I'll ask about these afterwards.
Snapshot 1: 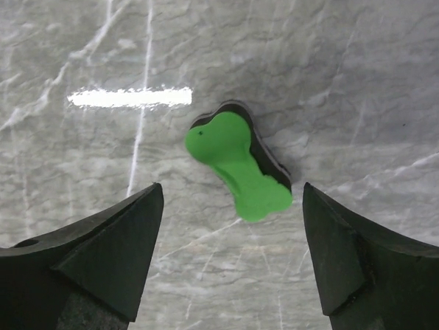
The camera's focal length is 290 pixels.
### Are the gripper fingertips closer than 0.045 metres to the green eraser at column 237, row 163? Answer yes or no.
yes

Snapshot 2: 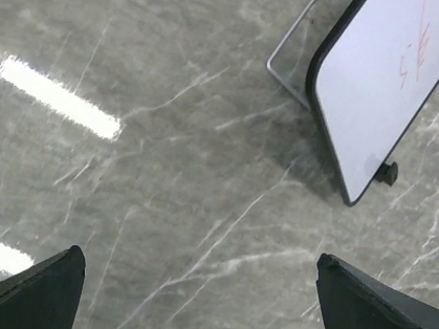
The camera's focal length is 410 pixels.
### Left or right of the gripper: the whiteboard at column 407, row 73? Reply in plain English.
My answer: right.

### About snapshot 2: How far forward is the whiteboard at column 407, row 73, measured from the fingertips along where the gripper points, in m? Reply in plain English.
0.23 metres.

